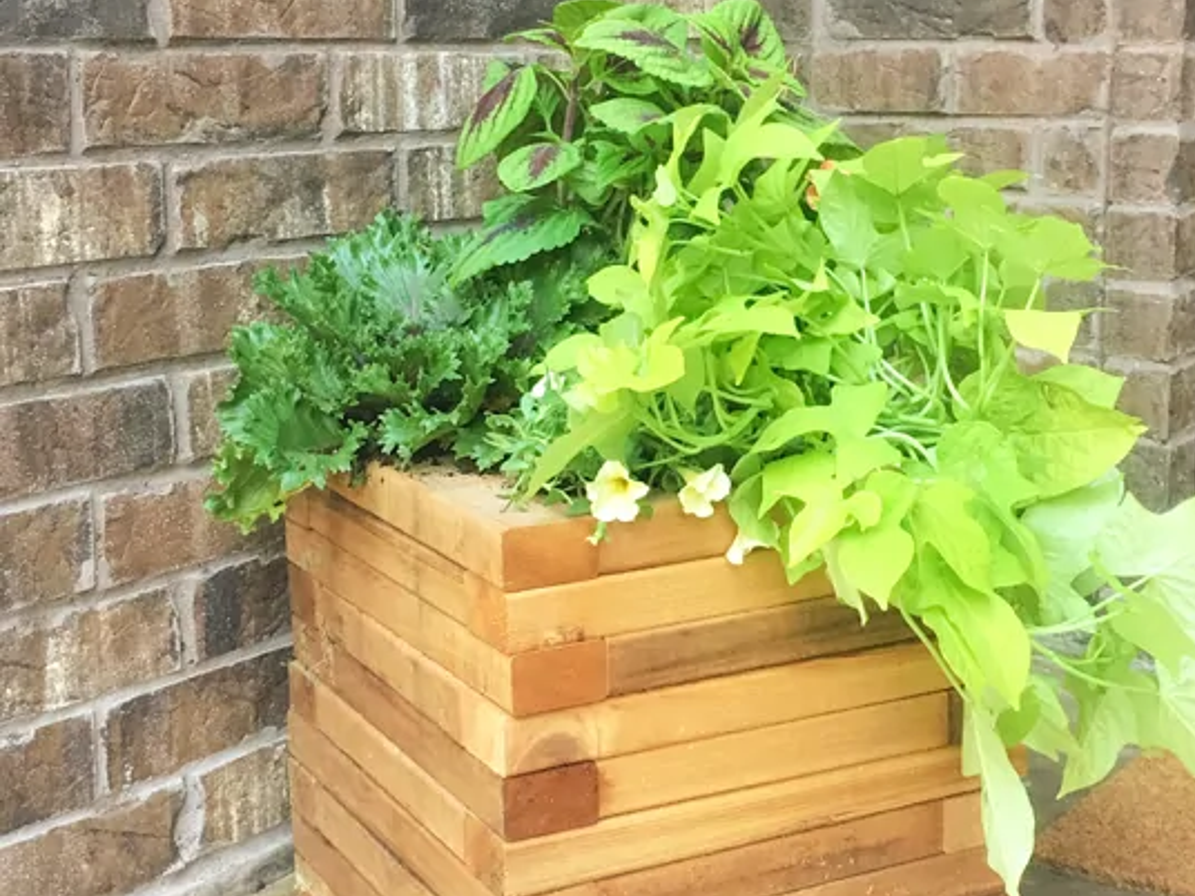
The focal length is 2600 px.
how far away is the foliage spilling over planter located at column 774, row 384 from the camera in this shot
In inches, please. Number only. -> 62.8
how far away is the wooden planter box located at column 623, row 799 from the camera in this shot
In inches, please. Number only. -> 62.9
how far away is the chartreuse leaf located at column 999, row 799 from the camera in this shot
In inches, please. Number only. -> 61.1
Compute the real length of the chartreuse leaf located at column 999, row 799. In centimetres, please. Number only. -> 11.7
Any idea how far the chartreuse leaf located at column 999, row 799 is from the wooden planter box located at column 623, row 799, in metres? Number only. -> 0.230
